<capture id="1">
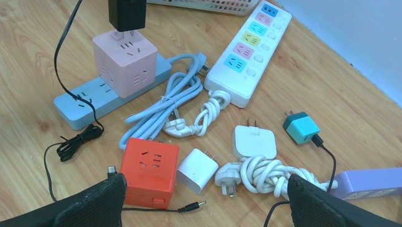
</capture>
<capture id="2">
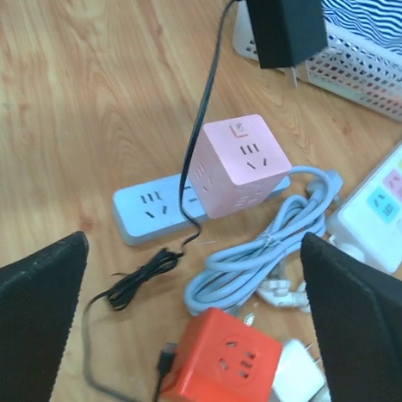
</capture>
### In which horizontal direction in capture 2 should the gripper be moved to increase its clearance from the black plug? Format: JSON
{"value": "left"}

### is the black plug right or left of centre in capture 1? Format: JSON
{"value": "left"}

